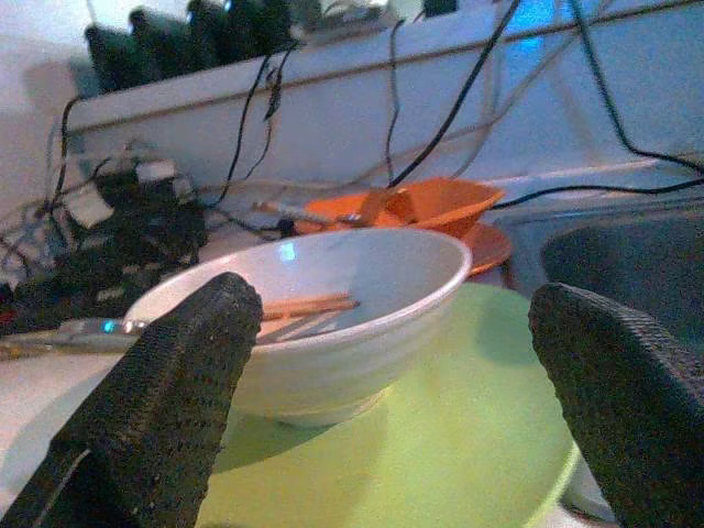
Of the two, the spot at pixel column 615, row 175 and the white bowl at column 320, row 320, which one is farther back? Probably the spot at pixel column 615, row 175.
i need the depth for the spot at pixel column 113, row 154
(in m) The camera is 0.65 m from the spot at pixel column 113, row 154.
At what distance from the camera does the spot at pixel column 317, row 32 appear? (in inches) I'd estimate 20 in.
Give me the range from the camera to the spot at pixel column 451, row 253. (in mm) That's 222 mm.
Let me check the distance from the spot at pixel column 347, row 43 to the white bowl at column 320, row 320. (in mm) I get 404 mm.
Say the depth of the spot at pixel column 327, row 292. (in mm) Looks like 278 mm.
